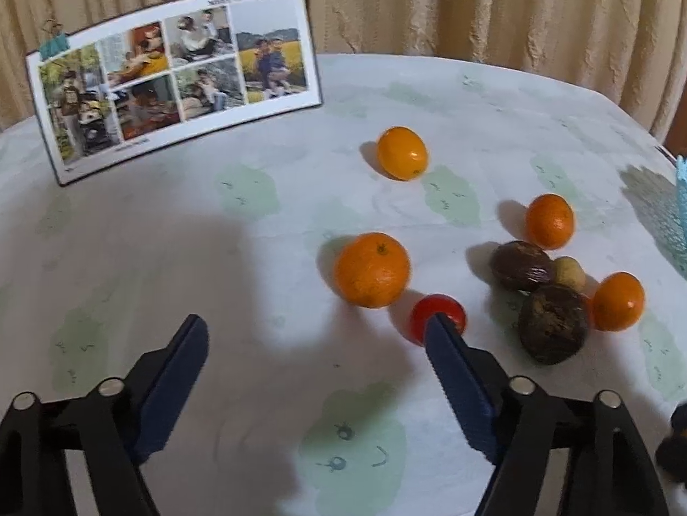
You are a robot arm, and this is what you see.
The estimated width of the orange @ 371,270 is 40 millimeters.
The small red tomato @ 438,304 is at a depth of 151 millimeters.
